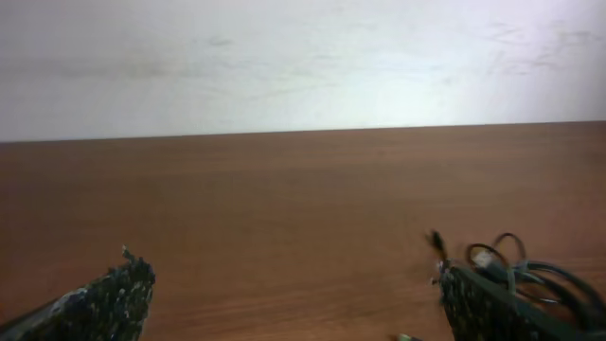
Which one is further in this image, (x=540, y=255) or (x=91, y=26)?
(x=91, y=26)

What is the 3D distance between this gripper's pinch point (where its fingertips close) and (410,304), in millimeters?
234

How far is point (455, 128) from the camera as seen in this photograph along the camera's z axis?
67.3cm

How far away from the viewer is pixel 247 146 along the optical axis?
57.1cm

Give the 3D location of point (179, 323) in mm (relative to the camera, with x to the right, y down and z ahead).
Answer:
(-108, 132, 266)

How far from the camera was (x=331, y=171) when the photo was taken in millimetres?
498

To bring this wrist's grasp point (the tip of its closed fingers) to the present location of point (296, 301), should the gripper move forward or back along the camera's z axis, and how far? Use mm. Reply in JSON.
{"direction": "forward", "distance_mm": 191}

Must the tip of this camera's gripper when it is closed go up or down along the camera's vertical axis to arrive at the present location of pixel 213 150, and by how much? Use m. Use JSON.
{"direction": "up", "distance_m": 0.072}

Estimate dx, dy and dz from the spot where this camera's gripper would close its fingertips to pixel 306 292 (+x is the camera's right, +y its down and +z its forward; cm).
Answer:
(0.3, 8.3, 20.1)

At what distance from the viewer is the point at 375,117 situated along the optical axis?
25.64 inches

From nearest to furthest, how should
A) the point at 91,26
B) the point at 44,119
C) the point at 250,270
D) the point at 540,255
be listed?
1. the point at 250,270
2. the point at 540,255
3. the point at 91,26
4. the point at 44,119

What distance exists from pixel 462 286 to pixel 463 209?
369mm

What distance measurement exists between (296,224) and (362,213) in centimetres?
8.9

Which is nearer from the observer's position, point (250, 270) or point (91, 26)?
point (250, 270)

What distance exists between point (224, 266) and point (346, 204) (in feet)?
0.597

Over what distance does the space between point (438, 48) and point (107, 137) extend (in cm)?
66.8

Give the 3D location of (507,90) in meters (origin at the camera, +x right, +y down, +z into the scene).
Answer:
(0.443, -0.175, 0.661)

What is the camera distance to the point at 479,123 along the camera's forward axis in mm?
693

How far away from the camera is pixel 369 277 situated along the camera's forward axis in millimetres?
314

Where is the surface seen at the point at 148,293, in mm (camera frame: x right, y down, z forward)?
(-48, 37, 93)

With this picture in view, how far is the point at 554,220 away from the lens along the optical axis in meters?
0.399

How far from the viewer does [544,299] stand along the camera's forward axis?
0.291 meters

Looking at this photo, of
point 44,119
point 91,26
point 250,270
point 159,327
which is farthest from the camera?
point 44,119

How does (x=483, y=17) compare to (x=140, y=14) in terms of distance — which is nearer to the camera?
(x=140, y=14)

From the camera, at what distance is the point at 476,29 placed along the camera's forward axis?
23.09 inches

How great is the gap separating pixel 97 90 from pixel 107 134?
85 mm

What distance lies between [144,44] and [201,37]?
0.097 m
